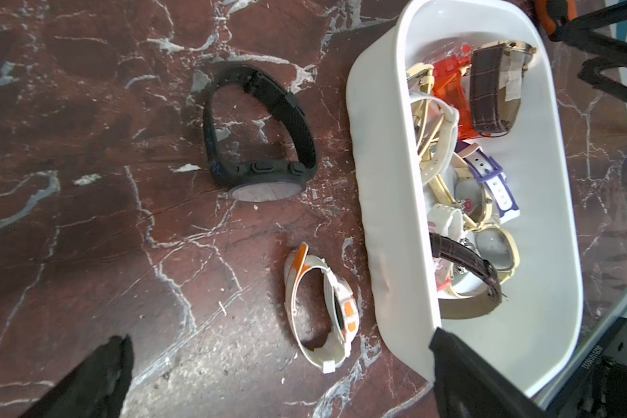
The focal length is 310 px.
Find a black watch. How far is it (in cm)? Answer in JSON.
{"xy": [264, 179], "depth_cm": 15.5}
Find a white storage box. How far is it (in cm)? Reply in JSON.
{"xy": [525, 337], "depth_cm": 24.3}
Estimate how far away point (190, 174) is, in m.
0.18
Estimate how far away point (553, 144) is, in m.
0.24
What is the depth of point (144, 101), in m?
0.17
